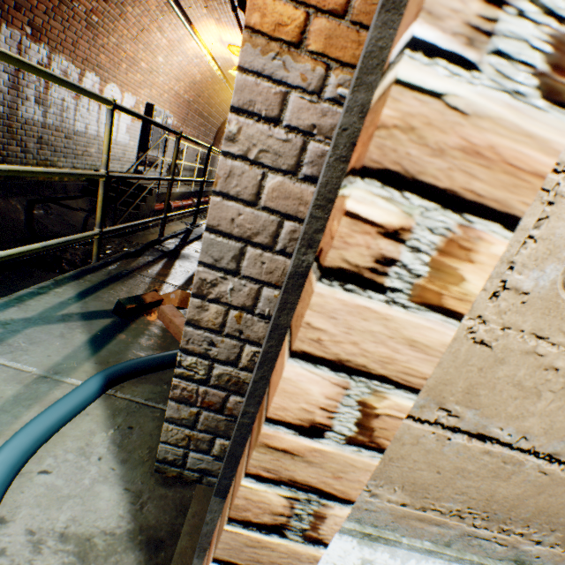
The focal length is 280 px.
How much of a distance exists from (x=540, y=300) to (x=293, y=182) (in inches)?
24.8

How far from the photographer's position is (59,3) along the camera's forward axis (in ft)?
14.6

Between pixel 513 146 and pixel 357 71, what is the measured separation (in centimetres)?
33

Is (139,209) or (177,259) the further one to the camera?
(139,209)

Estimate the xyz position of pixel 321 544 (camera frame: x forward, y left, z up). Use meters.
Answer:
(0.48, -0.07, -0.44)

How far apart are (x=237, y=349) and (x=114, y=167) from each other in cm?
839

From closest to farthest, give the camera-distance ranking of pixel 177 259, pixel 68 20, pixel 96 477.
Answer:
1. pixel 96 477
2. pixel 177 259
3. pixel 68 20

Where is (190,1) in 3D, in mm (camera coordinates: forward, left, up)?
(5641, 1842, 5614)

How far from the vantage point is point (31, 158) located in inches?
198

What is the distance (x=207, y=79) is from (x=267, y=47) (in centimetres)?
1090

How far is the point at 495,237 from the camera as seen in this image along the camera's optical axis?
11.9 inches

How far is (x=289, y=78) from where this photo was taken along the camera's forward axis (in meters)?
0.62

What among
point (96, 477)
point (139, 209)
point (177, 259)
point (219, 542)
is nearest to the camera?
point (219, 542)

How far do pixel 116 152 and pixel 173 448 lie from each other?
8346 millimetres

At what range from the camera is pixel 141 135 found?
314 inches

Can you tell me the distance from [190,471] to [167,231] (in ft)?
23.6

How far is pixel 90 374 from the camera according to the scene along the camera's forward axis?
52.3 inches

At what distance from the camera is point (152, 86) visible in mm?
7590

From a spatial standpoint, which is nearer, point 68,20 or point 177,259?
point 177,259

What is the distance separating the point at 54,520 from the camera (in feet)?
2.70

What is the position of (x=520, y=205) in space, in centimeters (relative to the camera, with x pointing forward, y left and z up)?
(29, -24, 8)

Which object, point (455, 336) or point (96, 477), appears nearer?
point (455, 336)

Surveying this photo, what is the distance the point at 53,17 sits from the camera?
14.7 ft
